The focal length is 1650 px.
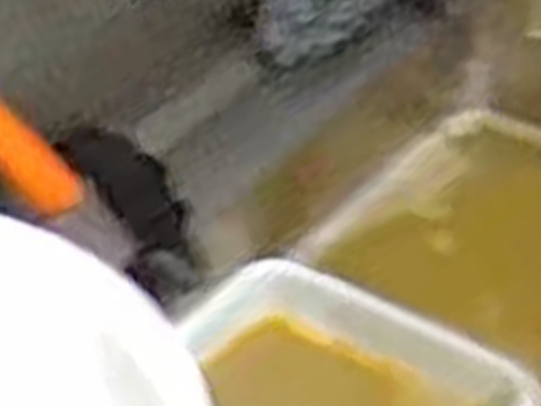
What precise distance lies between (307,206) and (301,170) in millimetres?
22

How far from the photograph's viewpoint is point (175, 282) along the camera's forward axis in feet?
2.710

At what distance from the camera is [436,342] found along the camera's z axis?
876 mm

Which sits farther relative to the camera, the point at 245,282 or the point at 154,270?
the point at 245,282

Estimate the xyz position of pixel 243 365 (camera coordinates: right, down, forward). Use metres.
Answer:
(-0.015, 0.090, 0.914)

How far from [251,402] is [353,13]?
9.51 inches

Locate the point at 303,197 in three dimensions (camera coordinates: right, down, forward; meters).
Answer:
(0.020, -0.003, 0.984)

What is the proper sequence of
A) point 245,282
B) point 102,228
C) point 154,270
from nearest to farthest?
point 102,228 → point 154,270 → point 245,282

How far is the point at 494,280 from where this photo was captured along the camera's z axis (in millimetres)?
1099

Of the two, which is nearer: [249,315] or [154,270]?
[154,270]

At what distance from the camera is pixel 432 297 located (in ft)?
3.694

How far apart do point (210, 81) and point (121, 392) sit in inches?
15.93

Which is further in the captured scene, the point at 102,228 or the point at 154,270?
the point at 154,270

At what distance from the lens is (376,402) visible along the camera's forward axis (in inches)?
35.12

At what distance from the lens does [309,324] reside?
90.5 cm

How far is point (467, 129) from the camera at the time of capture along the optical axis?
3.567 ft

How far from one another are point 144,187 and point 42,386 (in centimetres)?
27.0

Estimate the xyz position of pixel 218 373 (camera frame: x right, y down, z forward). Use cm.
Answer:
(-2.9, 9.5, 91.7)

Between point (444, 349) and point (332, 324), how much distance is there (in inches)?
2.55

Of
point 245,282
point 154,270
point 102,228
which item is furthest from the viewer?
point 245,282

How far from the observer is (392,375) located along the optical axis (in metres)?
0.889

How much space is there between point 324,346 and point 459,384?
78 millimetres

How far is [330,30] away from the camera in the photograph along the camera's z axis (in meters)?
0.977
